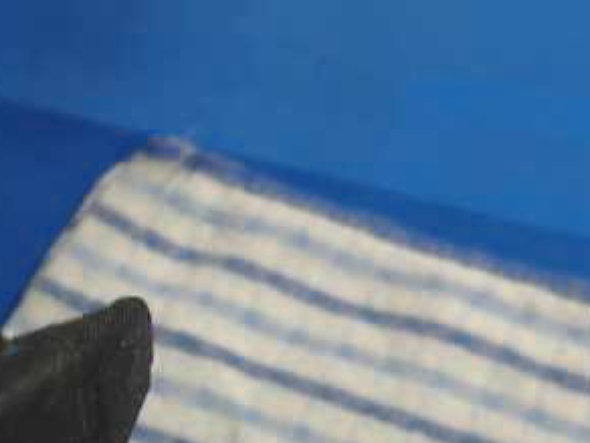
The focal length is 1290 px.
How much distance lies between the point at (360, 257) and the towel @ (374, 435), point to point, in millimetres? ~54 millimetres
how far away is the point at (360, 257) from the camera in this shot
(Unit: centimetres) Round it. ~35 centimetres
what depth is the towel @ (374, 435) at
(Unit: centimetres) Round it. ~32 centimetres
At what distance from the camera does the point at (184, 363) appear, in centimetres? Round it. ~33 centimetres
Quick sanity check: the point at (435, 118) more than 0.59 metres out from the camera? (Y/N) N
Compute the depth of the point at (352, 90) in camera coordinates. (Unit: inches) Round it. ~15 inches
